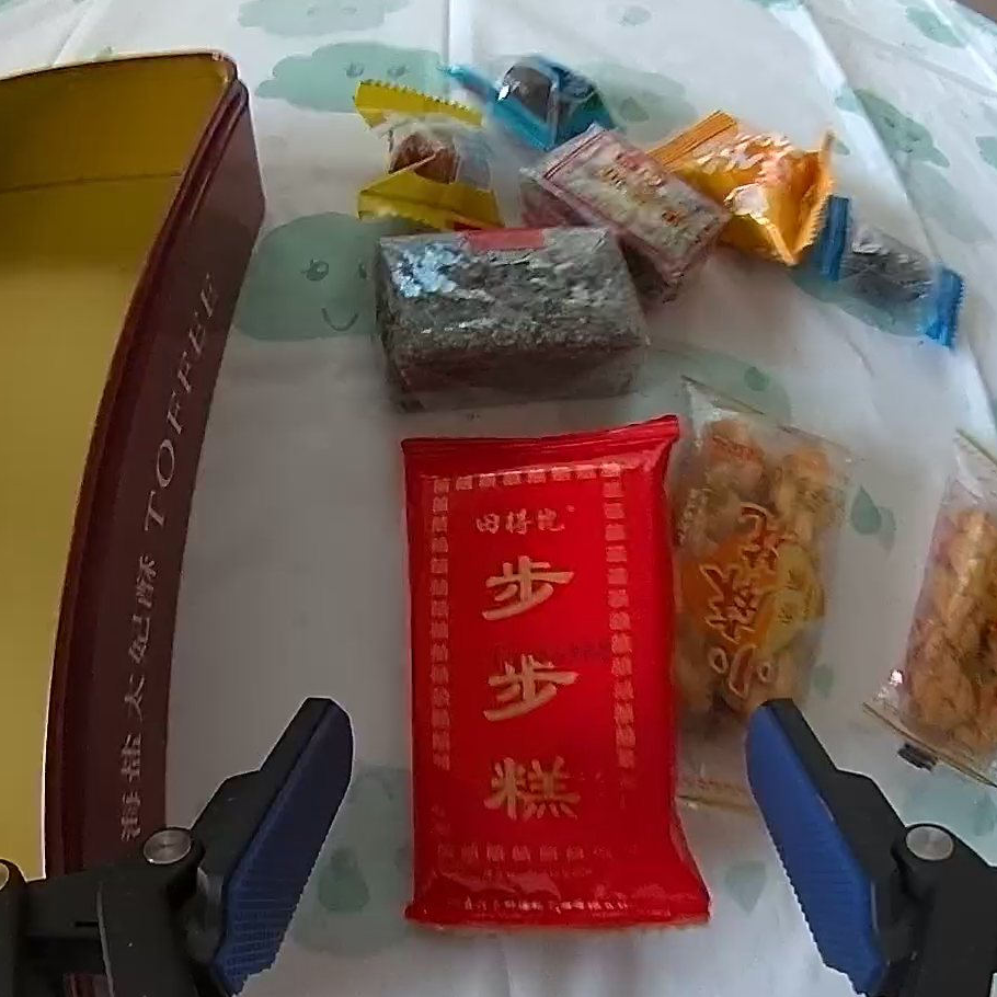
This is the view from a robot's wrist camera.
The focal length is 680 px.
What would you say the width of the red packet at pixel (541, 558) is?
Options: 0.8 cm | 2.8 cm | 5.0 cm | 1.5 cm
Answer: 5.0 cm
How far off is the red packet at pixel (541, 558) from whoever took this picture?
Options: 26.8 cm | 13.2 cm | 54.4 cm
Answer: 13.2 cm
